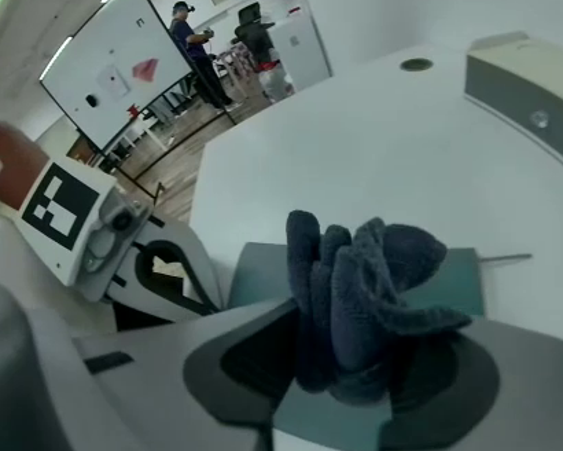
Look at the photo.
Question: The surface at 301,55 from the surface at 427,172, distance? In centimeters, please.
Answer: roughly 147cm

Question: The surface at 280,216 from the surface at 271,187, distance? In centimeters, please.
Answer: roughly 6cm

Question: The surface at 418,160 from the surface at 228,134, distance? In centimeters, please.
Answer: roughly 40cm

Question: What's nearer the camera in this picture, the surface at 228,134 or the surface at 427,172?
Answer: the surface at 427,172

